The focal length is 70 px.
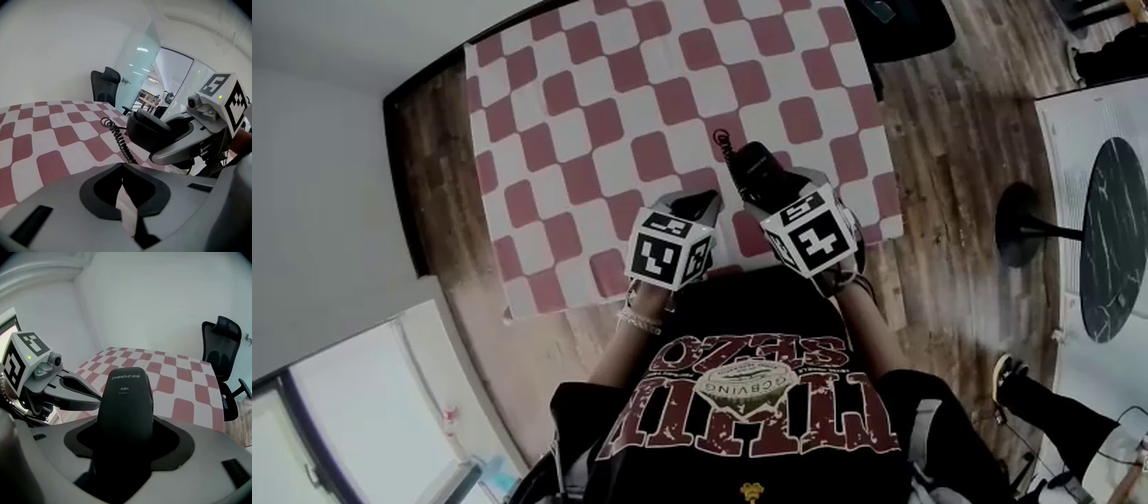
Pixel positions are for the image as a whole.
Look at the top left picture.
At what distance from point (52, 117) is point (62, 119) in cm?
4.2

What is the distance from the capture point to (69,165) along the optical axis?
0.134 m

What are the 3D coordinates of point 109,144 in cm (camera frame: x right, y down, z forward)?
(-5.7, 6.4, 24.9)

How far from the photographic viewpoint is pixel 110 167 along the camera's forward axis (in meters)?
0.089

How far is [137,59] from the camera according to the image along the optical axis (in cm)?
115.2

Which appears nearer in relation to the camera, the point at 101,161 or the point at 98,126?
the point at 101,161

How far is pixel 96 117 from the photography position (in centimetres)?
34.4

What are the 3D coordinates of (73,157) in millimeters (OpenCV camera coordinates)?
(-132, 80, 153)

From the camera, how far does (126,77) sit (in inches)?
50.14

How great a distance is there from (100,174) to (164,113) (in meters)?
1.957

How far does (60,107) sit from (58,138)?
20.0 cm

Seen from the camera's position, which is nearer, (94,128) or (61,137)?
(61,137)

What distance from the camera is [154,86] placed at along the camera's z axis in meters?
3.169

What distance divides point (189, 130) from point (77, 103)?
493 mm

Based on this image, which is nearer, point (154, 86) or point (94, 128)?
point (94, 128)

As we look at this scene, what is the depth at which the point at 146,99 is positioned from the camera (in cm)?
299.0

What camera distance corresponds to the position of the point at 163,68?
242.0 centimetres
